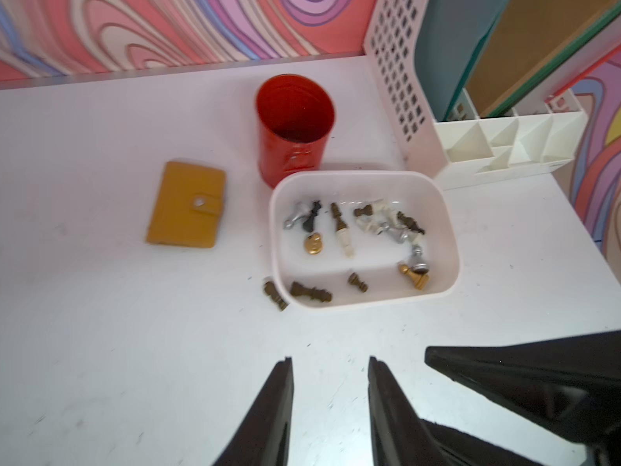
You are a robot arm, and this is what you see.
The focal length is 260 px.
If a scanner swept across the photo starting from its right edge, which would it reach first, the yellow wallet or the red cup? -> the red cup
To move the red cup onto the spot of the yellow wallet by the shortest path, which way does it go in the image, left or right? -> left
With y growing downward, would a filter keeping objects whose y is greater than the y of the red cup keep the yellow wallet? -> yes
